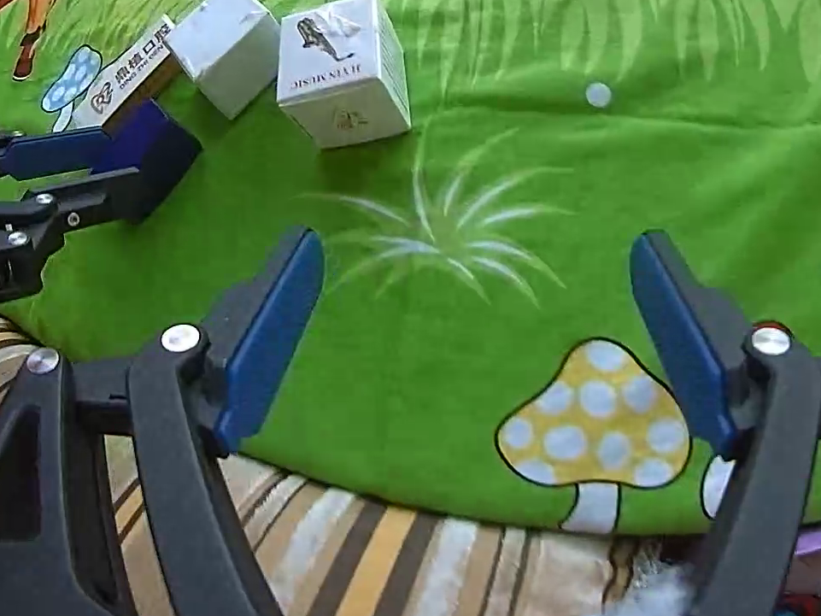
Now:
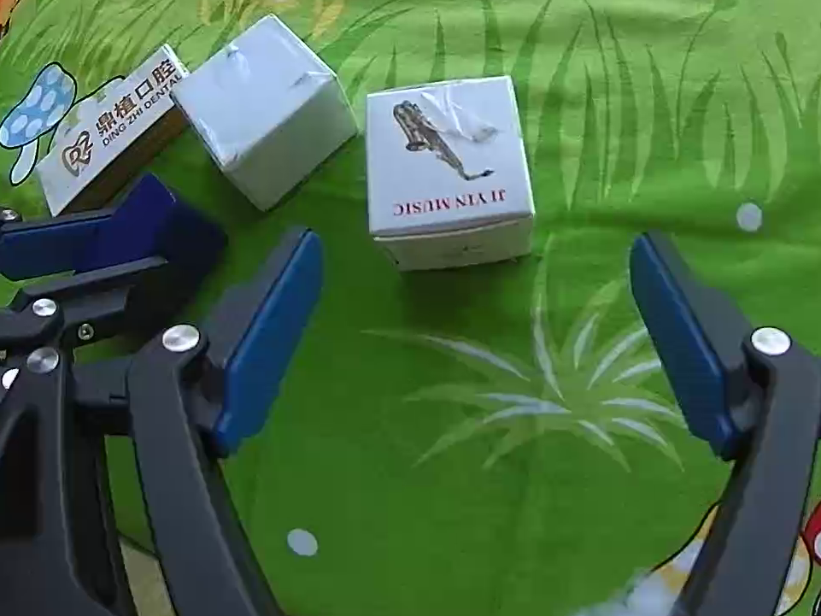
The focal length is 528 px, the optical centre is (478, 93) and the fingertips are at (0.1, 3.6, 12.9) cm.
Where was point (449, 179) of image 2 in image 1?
[327, 62]
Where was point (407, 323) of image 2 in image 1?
[320, 186]
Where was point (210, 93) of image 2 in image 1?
[190, 36]
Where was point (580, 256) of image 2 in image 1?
[451, 129]
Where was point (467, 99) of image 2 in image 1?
[343, 10]
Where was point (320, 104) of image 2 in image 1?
[261, 34]
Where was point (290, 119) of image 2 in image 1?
[239, 43]
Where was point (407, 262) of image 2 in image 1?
[320, 140]
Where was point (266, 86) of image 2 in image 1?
[225, 25]
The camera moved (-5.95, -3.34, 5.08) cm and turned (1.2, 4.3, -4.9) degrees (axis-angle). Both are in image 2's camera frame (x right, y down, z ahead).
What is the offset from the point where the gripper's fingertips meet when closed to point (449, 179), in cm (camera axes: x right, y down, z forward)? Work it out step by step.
In image 1: (327, 62)
Lens distortion: small
With the camera's turn undone = (327, 62) rotated by (-1.2, -4.3, 4.9) degrees = (286, 58)
Disparity in x = 286 - 449 = -163 px
Pixels from centre = 286 - 478 = -192 px
Depth = (focal length * move right - pixels from centre * move ahead) / disparity = (528 * (-5.95) - (-192) * 5.08) / (-163) = (-3141.6 - (-975.36)) / (-163) = -2166.24 / (-163) = 13.3 cm
Right of the camera = (x - centre x) * depth / focal length = (449 - 478) * 13.3 / 528 = -0.7 cm
Down from the camera = (y - centre y) * depth / focal length = (179 - 93) * 13.3 / 528 = 2.2 cm
From the fingertips = (right, down, depth) - fingertips = (-0.7, 2.2, 13.3) - (0.1, 3.6, 12.9) = (-0.8, -1.4, 0.4) cm
Between the fingers? maybe
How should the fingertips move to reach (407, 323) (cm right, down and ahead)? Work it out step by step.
In image 1: (320, 186)
Lens distortion: too large to triangulate
Depth by eye ~ 14.7 cm
Right of the camera ~ -2.2 cm
Down from the camera ~ 6.9 cm
From the fingertips = (right, down, depth) - fingertips = (-2.2, 6.9, 14.7) - (0.1, 3.6, 12.9) = (-2.3, 3.3, 1.8) cm
Between the fingers? no
